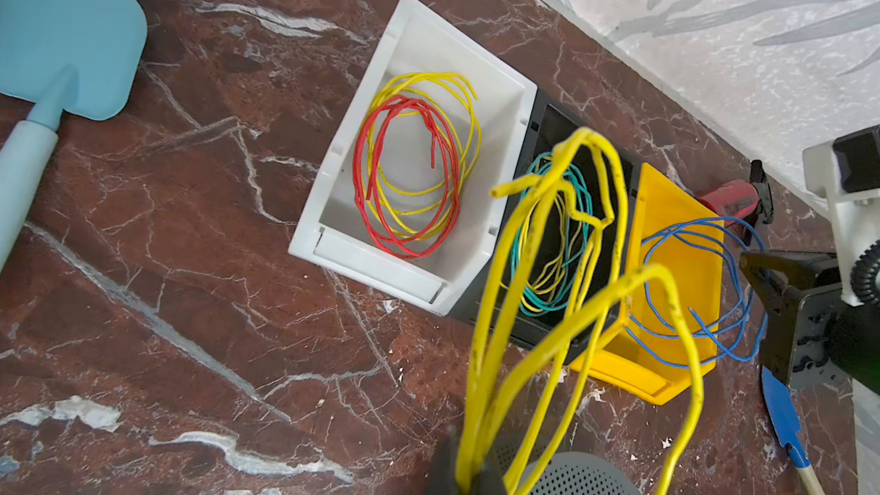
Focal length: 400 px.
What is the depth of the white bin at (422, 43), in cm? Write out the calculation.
Actual size ~ 18.4 cm
Edges: (374, 287), (475, 43)
Apparent size = sqrt((475 - 374)**2 + (287 - 43)**2) = 264 px
Distance = focal length * actual size / apparent size = 400 * 18.4 / 264 = 27.9 cm
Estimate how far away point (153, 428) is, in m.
0.241
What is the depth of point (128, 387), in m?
0.239
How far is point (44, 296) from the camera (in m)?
0.229
